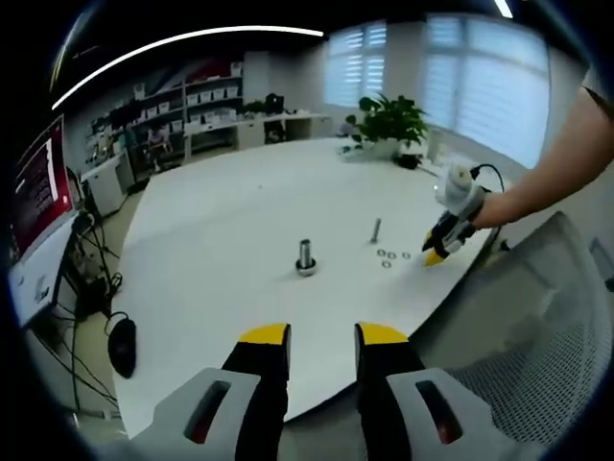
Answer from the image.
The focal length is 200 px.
The spot at pixel 387,153 is how far from the camera (centimetres)? Return JSON.
Answer: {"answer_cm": 95.7}
The spot at pixel 462,344 is how far from the camera (centimetres)? Return JSON.
Answer: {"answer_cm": 24.0}
The spot at pixel 247,172 is how far from the camera (centimetres)? Return JSON.
Answer: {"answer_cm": 77.0}
The spot at pixel 247,221 is how far from the camera (centimetres)? Return JSON.
Answer: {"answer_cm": 49.1}
